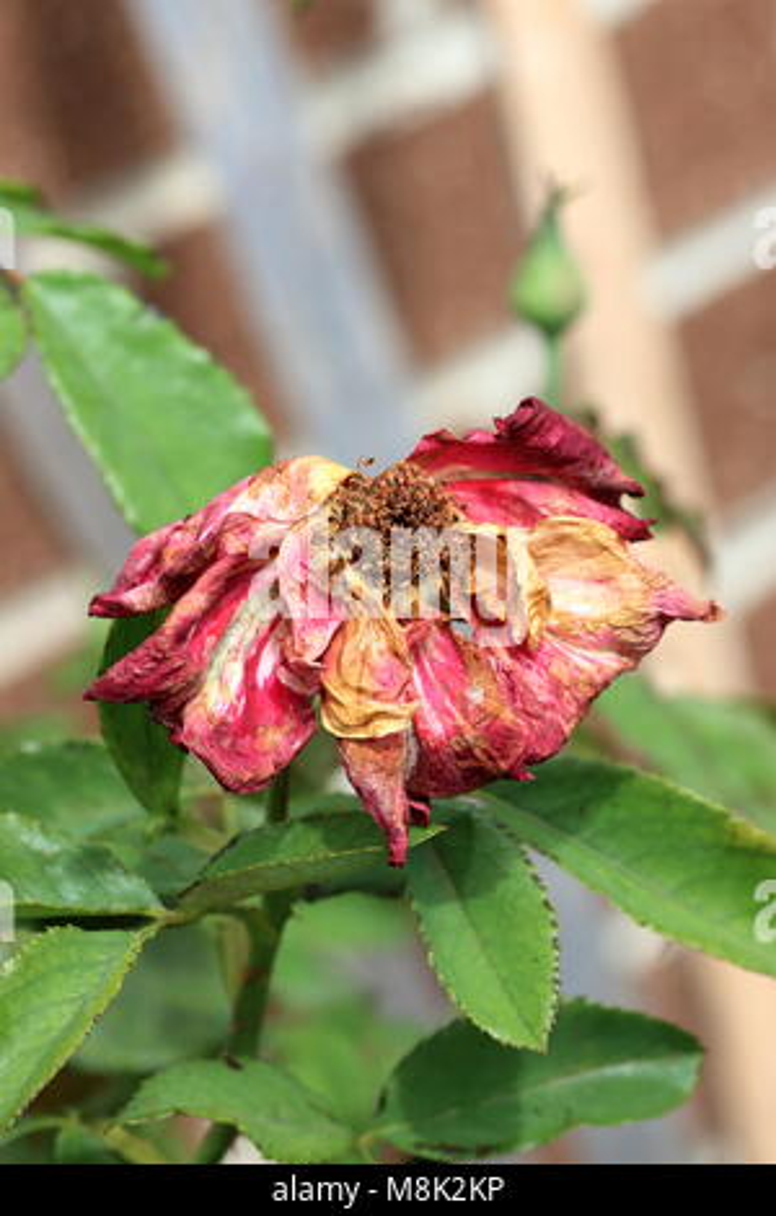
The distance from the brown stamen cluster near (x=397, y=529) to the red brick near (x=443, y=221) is 443 millimeters.
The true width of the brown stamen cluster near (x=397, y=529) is 18 millimeters.
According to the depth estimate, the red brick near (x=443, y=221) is 785 millimeters from the camera.
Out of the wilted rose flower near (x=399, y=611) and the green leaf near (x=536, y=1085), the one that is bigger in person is the wilted rose flower.
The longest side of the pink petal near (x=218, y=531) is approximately 36 millimeters.
